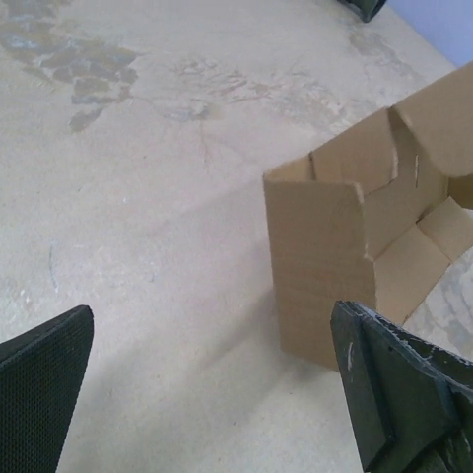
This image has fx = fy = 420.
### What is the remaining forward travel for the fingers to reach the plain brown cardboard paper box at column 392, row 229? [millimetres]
145 millimetres from the fingertips.

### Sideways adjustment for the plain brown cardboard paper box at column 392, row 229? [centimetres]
It's 12.6 centimetres to the right.

